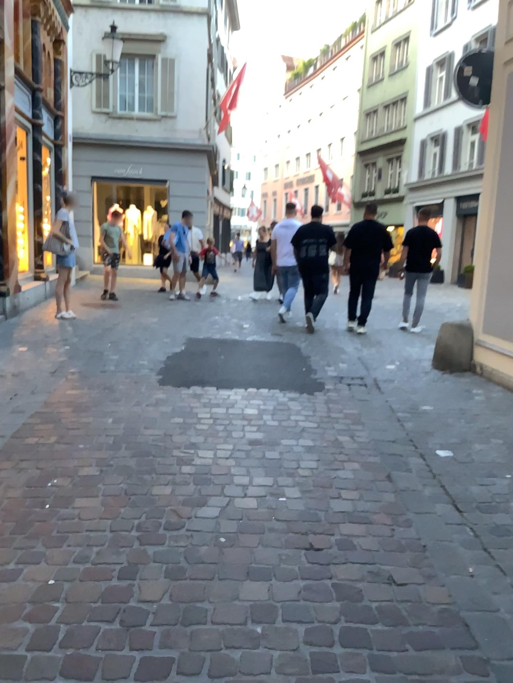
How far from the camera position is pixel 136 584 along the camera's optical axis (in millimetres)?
1998

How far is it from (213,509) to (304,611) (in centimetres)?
76

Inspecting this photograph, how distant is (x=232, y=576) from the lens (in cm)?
206

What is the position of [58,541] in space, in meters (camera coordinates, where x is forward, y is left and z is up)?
(2.26, 0.78, -0.82)

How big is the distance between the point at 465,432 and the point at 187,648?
262 cm

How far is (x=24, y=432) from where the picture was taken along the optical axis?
3.52 metres

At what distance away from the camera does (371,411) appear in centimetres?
417

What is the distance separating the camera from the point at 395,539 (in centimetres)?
240

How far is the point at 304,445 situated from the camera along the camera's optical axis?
3.42 meters

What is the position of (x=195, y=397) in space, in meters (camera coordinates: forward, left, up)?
(4.28, 0.45, -0.48)

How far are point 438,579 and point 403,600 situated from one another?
224mm

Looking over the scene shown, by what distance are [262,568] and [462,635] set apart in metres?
0.71

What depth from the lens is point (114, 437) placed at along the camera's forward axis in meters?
3.41

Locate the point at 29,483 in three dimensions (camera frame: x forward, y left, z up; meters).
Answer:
(2.79, 1.10, -0.73)

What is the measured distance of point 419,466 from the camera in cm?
319

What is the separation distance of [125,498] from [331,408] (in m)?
1.95

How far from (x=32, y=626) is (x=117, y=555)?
442 millimetres

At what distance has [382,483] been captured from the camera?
2957mm
